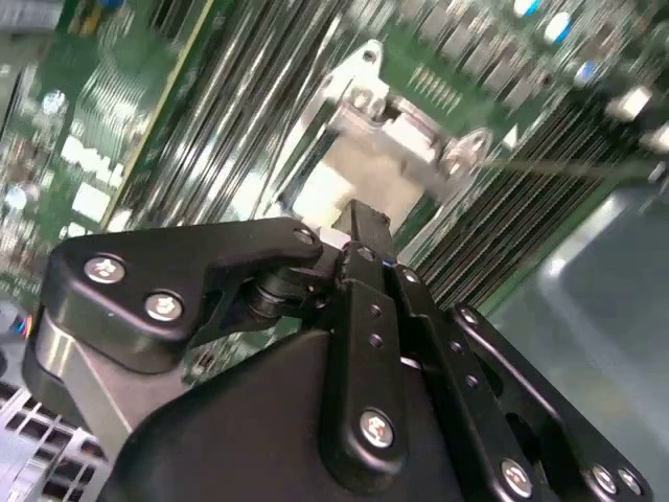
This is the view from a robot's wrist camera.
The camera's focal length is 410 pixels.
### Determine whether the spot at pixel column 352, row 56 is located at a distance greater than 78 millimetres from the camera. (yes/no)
yes

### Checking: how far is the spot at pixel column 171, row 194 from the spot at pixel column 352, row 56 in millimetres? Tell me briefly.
Roughly 94 millimetres in a straight line.

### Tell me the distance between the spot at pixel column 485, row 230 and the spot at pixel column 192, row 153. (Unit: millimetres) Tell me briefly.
Somewhere around 132 millimetres.

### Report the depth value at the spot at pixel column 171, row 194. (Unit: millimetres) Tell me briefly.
Maybe 178 millimetres.

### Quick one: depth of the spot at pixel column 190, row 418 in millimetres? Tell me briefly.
Maybe 57 millimetres.

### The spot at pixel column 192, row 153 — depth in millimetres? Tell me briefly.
171 millimetres or so.

